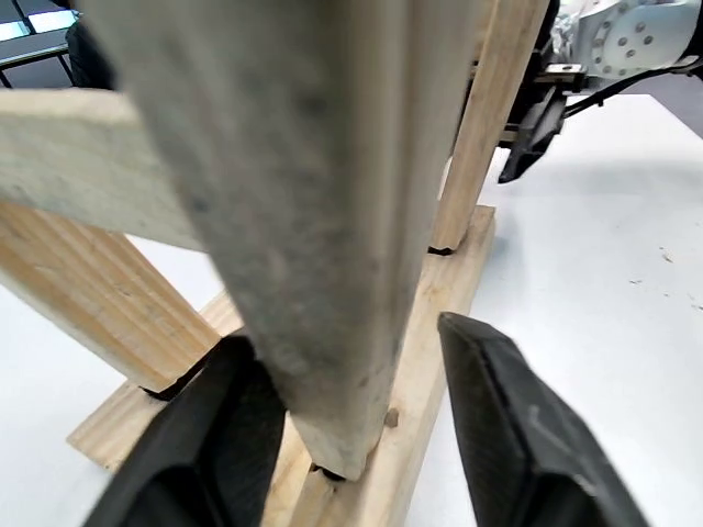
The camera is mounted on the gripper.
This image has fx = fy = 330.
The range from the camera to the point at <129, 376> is 145 millimetres.
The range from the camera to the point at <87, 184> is 63 millimetres.
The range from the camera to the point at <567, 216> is 270 millimetres.
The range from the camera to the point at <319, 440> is 95 millimetres.
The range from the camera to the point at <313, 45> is 28 millimetres.
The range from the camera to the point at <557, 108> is 208 millimetres.
